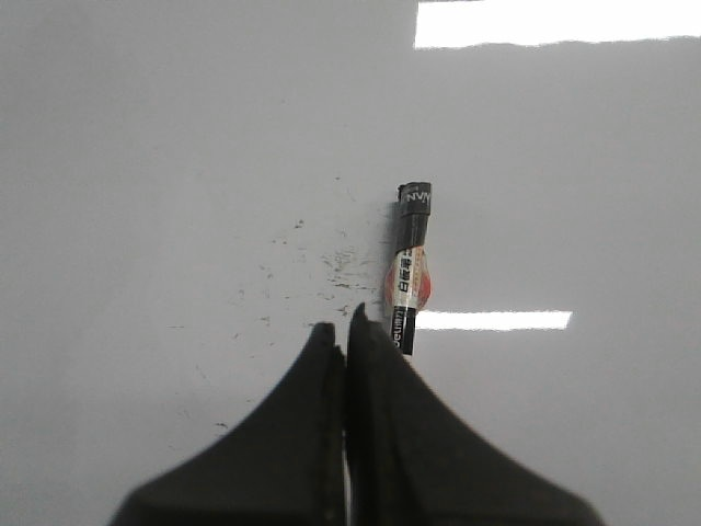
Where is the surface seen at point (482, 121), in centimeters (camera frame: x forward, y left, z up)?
(37.8, -9.2, 8.2)

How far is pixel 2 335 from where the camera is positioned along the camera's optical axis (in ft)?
1.133

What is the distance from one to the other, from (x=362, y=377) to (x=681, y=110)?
14.93 inches

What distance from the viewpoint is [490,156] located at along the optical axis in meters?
0.373

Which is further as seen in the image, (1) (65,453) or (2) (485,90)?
(2) (485,90)

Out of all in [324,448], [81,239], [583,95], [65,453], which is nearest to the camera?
[324,448]

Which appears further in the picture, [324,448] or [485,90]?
[485,90]

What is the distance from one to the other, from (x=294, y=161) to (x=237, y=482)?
0.322m

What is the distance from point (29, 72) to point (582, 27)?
1.297ft

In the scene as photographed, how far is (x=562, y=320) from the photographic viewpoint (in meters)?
0.349

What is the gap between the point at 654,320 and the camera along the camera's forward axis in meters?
0.349

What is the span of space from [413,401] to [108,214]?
1.076ft

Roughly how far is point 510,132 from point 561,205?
6.1 cm

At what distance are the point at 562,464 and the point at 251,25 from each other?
0.359m

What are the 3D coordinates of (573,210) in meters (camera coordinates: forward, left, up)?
(0.364, -0.150, 0.019)

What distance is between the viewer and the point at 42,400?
33.8cm

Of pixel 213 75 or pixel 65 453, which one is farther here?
pixel 213 75

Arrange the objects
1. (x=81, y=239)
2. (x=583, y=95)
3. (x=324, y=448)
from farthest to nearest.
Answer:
1. (x=583, y=95)
2. (x=81, y=239)
3. (x=324, y=448)

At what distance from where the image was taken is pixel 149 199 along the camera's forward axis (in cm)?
36.4

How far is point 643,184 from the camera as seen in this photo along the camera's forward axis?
368mm

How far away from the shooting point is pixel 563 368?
1.124 ft

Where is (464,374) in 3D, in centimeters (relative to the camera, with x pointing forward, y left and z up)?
(34.2, -7.2, -8.6)

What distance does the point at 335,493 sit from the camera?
6.6 centimetres
